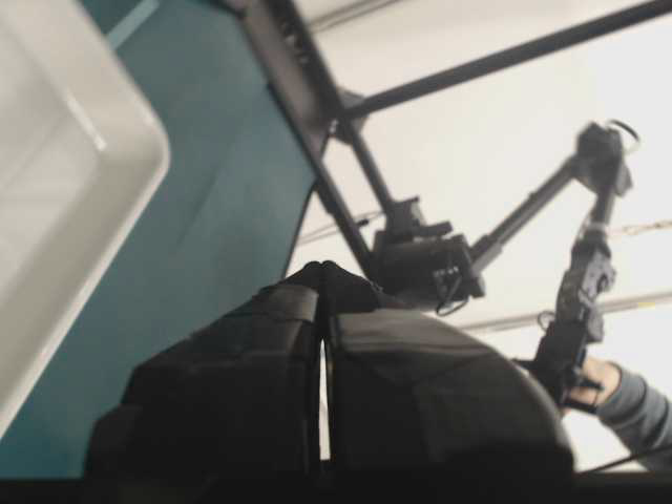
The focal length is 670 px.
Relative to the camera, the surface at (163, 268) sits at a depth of 20 inches.
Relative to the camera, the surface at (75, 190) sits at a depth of 17 inches.
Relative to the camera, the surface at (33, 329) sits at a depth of 14 inches.
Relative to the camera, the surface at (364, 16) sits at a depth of 50 inches.
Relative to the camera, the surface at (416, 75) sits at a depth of 53 inches.
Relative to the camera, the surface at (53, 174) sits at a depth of 16 inches.
